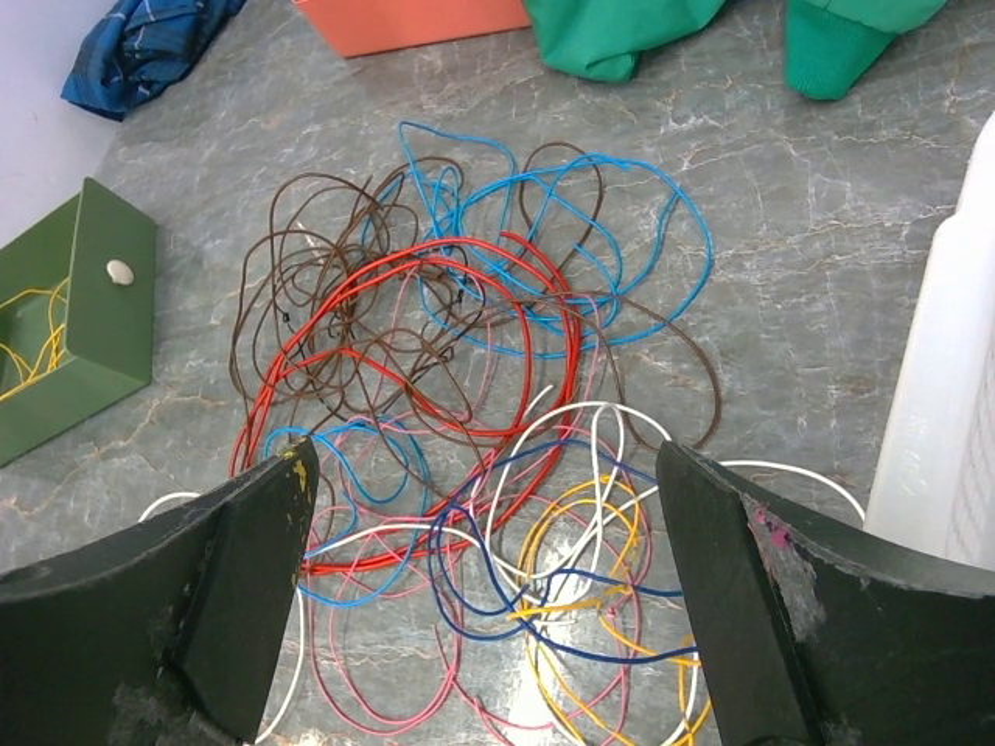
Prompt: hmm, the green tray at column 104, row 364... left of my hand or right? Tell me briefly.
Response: Left, that's it.

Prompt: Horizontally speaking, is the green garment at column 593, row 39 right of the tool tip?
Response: Yes

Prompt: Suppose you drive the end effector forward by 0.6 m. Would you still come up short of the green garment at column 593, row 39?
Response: No

